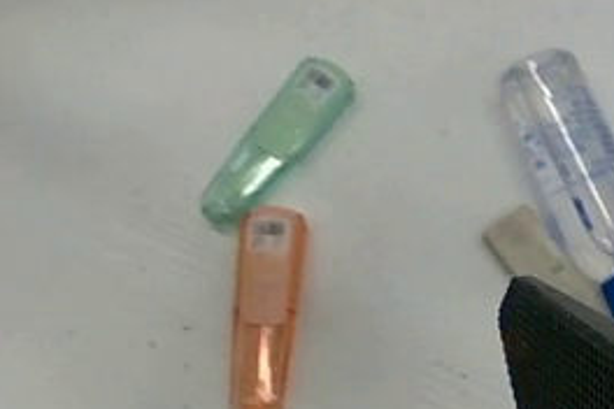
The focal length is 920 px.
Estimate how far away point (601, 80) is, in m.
0.38
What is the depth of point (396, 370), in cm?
34.8
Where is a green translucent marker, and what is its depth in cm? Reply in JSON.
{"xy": [317, 91], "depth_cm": 38.7}
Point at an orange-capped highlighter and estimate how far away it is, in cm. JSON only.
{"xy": [275, 233], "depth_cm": 36.5}
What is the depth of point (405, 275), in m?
0.36
